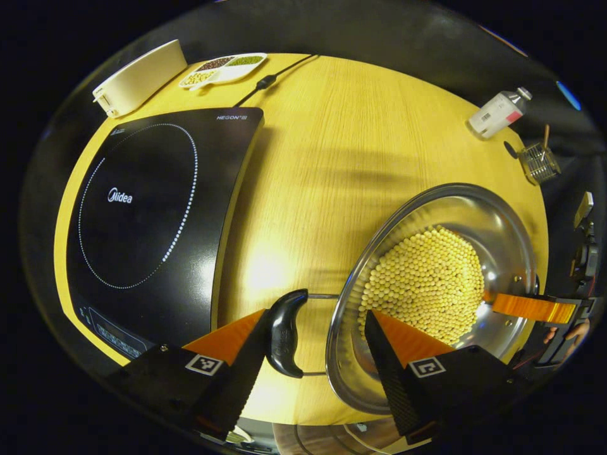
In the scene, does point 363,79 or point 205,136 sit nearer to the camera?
point 205,136

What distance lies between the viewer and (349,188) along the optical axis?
0.197 metres

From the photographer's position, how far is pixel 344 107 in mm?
230

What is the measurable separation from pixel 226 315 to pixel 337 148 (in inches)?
9.03

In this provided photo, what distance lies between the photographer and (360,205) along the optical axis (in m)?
0.193

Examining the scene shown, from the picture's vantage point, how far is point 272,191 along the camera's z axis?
19.3 cm

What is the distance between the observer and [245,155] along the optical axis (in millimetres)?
161

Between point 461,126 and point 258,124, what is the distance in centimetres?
35.2

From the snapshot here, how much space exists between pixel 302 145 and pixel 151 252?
0.638ft

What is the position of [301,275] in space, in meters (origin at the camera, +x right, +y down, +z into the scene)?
(-0.002, 0.049, 0.177)

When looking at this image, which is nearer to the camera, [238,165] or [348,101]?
[238,165]

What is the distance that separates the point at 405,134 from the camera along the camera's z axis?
0.220m

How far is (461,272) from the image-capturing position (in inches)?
6.63

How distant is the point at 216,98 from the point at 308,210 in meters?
0.254

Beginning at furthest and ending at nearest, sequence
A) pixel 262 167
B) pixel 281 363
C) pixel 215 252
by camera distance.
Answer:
pixel 262 167, pixel 215 252, pixel 281 363

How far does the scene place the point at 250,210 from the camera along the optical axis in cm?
19.0

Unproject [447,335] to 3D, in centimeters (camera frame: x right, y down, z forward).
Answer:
(16.0, 14.0, 15.2)

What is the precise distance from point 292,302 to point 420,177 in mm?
207

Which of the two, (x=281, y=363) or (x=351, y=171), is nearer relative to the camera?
(x=281, y=363)

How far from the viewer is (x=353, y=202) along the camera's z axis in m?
0.193

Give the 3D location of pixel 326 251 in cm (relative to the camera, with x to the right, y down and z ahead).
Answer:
(2.1, 2.5, 18.2)

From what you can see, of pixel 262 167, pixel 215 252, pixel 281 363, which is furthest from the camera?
pixel 262 167

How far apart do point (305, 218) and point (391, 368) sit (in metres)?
0.153
